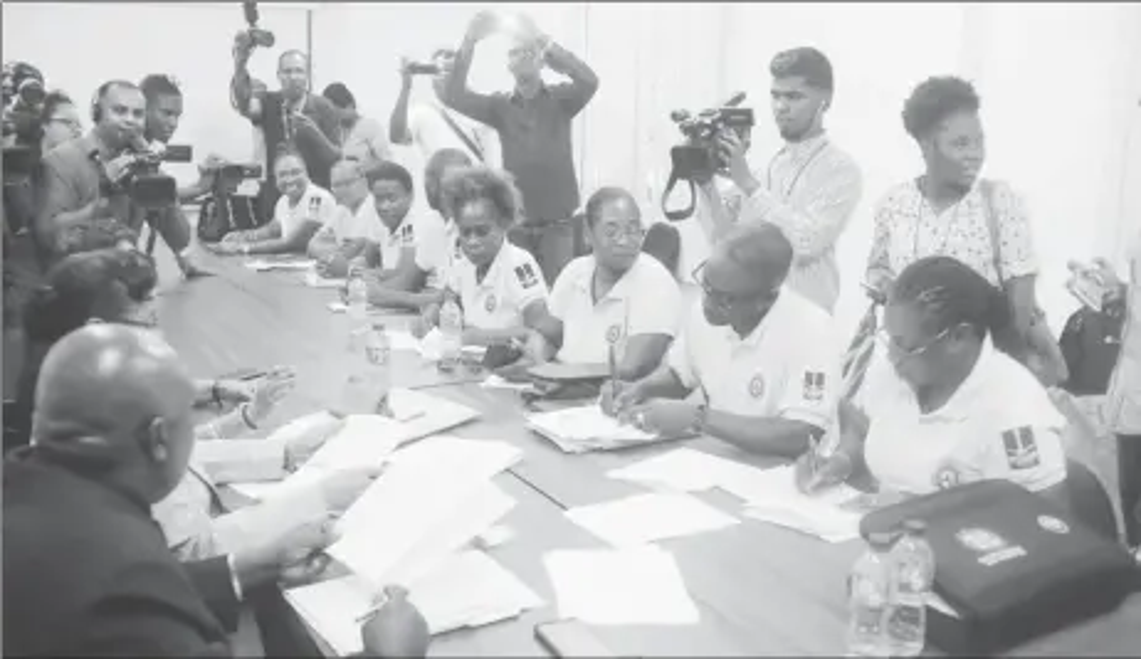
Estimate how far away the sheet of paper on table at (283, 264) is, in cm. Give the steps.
Opposite edges: (244, 264), (314, 262)
Physical span ≈ 32.5 cm
Span in pixels = √((314 − 244)² + (264 − 262)²) = 70 px
Focal length ≈ 1050 px
Distance from the camera = focal length × physical span ÷ span in pixels = 1050 × 32.5 ÷ 70 = 487.5 cm
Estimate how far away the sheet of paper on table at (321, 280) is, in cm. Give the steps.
Opposite edges: (304, 271), (345, 285)
Physical span ≈ 18.3 cm
Span in pixels = √((345 − 304)² + (285 − 271)²) = 43 px
Distance from the camera = focal length × physical span ÷ span in pixels = 1050 × 18.3 ÷ 43 = 446.9 cm
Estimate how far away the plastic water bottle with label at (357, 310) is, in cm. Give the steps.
Opposite edges: (356, 267), (359, 353)
Physical span ≈ 32.2 cm
Span in pixels = √((359 − 356)² + (353 − 267)²) = 86 px
Distance from the camera = focal length × physical span ÷ span in pixels = 1050 × 32.2 ÷ 86 = 393.1 cm
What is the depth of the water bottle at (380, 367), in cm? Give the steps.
Opposite edges: (377, 322), (381, 413)
Physical span ≈ 25.8 cm
Span in pixels = √((381 − 377)² + (413 − 322)²) = 91 px
Distance from the camera = focal length × physical span ÷ span in pixels = 1050 × 25.8 ÷ 91 = 297.7 cm
